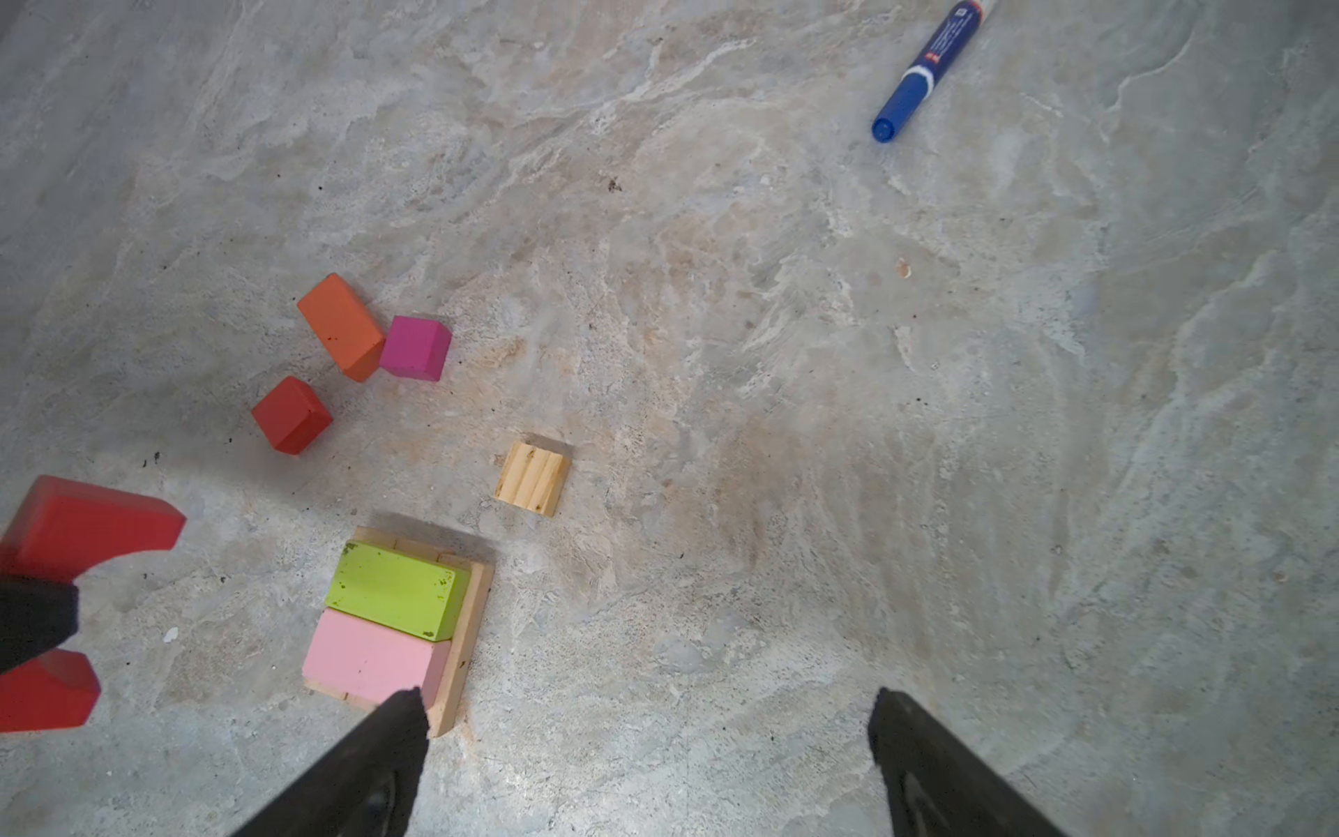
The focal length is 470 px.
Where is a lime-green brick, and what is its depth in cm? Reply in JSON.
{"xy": [395, 590], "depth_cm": 21.9}
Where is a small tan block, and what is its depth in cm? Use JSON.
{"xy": [532, 478], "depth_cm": 24.0}
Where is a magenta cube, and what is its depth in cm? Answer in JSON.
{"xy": [415, 347], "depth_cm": 26.7}
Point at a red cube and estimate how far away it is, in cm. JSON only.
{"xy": [291, 416], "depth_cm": 26.7}
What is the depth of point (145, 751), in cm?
24.7
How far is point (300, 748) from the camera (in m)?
0.237
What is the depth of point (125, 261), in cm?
33.3
